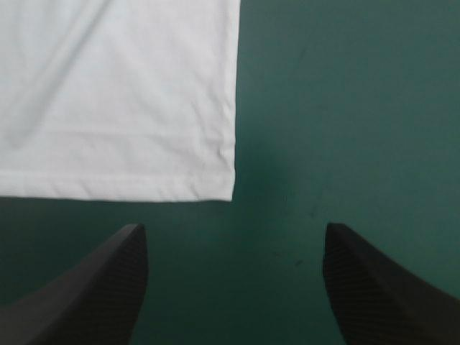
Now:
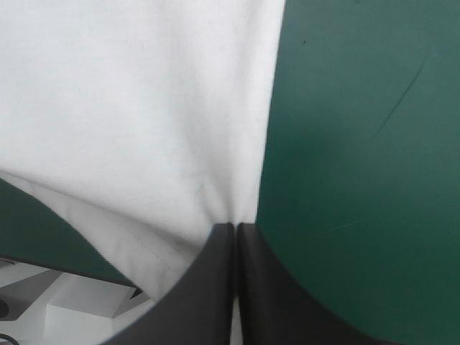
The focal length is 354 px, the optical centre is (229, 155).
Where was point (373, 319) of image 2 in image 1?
out of view
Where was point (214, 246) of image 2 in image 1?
on the gripper
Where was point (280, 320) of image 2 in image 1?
on the gripper
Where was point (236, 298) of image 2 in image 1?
on the gripper
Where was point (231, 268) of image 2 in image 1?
on the gripper
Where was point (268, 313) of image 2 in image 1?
on the gripper
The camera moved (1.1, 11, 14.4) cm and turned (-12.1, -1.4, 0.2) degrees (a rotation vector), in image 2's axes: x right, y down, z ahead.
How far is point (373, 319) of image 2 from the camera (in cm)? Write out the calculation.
Match in image 1: out of view, so can't triangulate
Estimated depth ≈ 20.1 cm
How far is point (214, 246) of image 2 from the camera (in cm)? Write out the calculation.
Match in image 1: it moves with the camera, so can't triangulate
Estimated depth ≈ 10.0 cm
